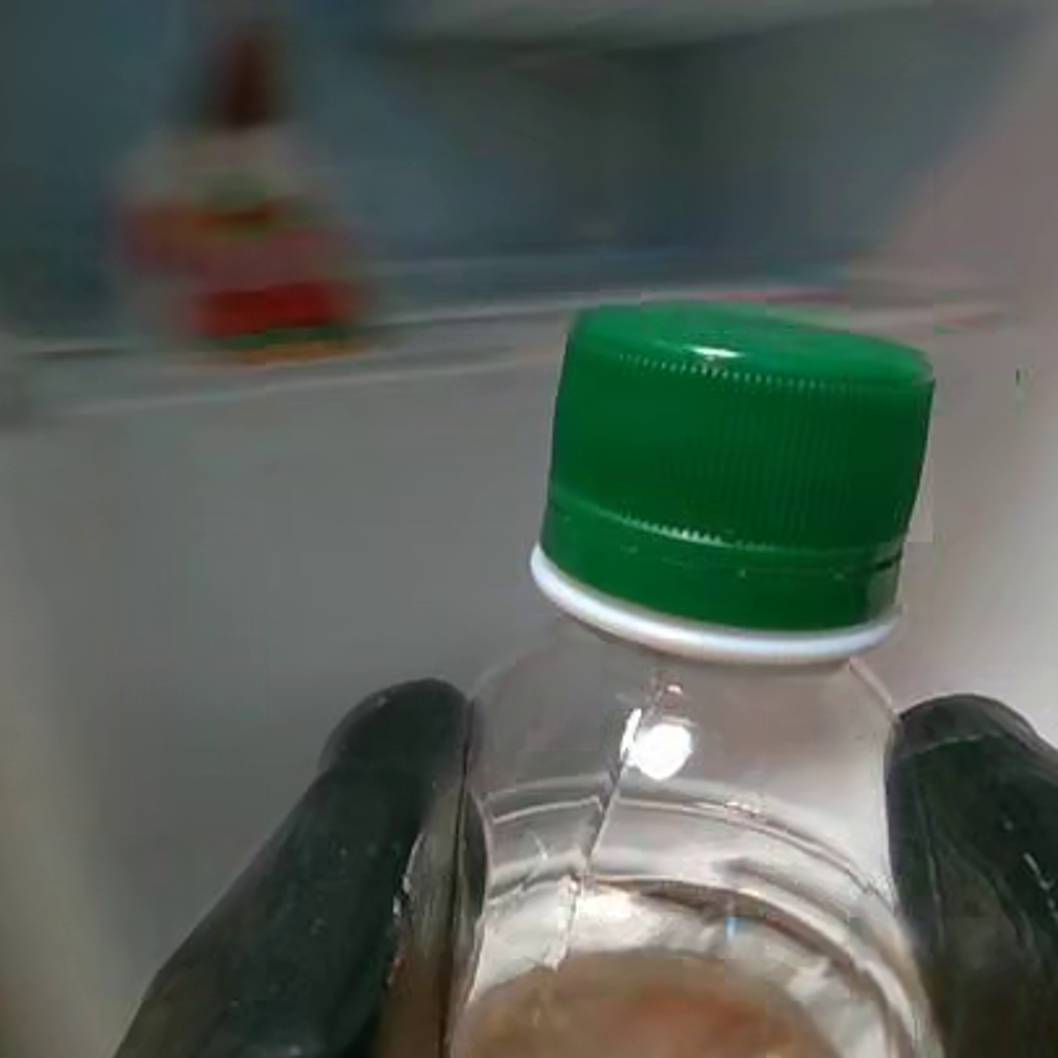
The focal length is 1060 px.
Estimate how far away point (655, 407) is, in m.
0.07
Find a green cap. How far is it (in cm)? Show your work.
Location: (736, 444)
Edge pixels: (556, 434), (912, 498)
Apparent size = sqrt((912 - 556)^2 + (498 - 434)^2) = 362 px
True size ≈ 2.7 cm
Depth = focal length * true size / apparent size = 1060 * 2.7 / 362 = 7.9 cm
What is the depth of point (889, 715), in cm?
9.2
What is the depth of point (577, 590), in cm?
8.3
